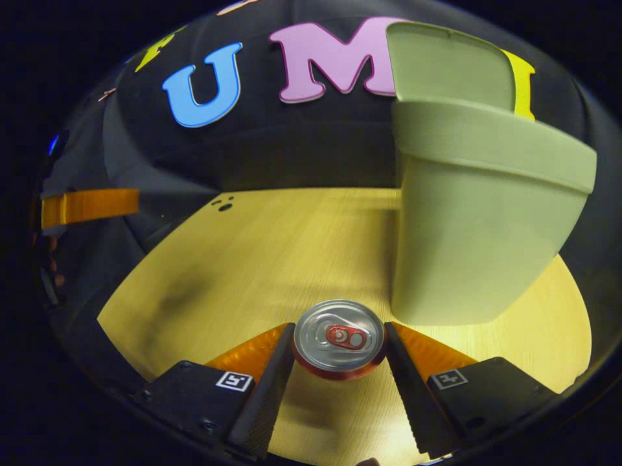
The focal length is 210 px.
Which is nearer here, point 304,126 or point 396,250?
point 396,250

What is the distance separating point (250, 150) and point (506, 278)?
2.220ft

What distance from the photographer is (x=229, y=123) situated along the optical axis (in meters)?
0.50

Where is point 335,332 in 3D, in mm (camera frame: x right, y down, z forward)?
(14, 71, 117)

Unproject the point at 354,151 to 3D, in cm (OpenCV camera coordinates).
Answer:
(10.9, -24.9, 50.5)

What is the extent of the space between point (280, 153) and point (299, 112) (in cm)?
15.9

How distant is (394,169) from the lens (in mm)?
515

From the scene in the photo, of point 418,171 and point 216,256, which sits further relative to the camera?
point 216,256

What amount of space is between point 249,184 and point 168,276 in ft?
1.47

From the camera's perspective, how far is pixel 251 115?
1.544ft

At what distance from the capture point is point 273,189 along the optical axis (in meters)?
0.73

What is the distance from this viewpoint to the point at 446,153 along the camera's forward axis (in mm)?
95

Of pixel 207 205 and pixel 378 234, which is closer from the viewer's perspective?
pixel 378 234

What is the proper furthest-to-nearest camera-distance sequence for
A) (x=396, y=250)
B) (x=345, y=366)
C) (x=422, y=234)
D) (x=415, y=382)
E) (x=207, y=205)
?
(x=207, y=205), (x=396, y=250), (x=422, y=234), (x=345, y=366), (x=415, y=382)

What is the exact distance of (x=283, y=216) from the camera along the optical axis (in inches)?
21.67

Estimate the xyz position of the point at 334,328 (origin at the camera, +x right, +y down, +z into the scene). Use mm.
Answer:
(14, 69, 119)

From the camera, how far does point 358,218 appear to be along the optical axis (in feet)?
1.57

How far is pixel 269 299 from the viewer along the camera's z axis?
324mm

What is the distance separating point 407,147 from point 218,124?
61.1cm

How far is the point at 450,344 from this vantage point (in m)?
0.18

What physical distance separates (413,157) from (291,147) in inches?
19.62

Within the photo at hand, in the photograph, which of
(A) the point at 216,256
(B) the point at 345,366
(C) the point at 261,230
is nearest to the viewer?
(B) the point at 345,366

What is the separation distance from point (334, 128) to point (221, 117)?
13.21 inches
